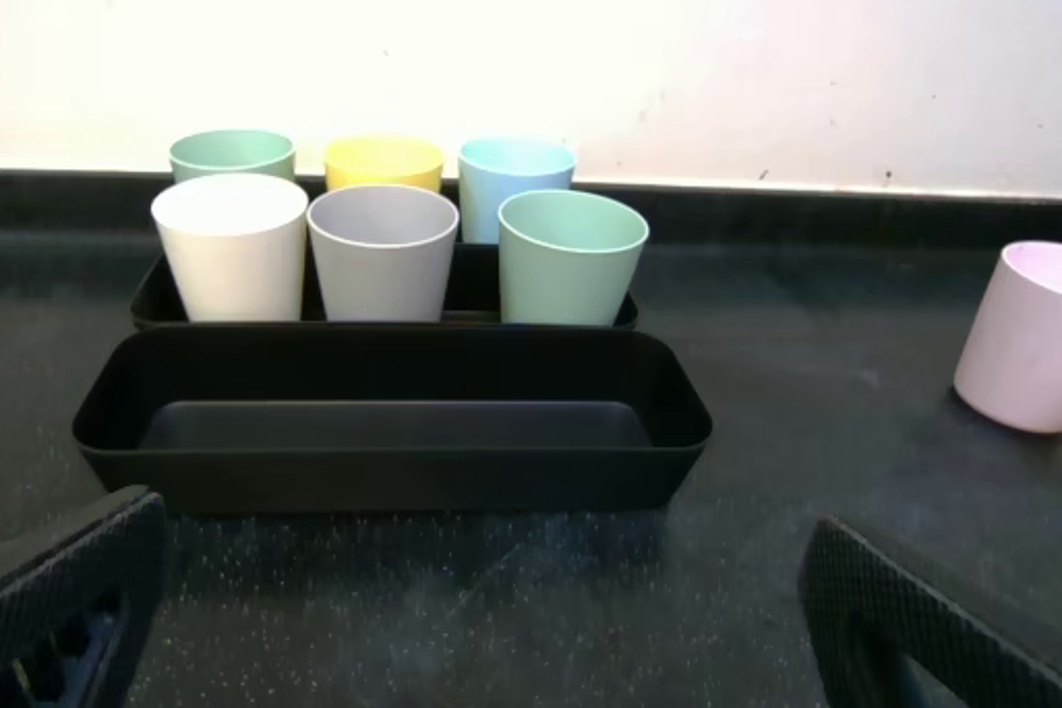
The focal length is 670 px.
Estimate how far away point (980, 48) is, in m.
0.463
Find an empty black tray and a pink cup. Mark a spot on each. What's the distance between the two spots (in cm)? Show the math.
Empty black tray: pixel (388, 423), depth ≈ 33.3 cm
Pink cup: pixel (1046, 336), depth ≈ 32.5 cm
Offset in the image plane ≈ 32.5 cm
Depth offset = 33.3 - 32.5 = 0.8 cm
Straight-line distance = √(offset in the image plane² + depth offset²) = √(32.5² + 0.8²) = 32.5 cm
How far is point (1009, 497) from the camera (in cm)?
31.4
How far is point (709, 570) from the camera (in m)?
0.270
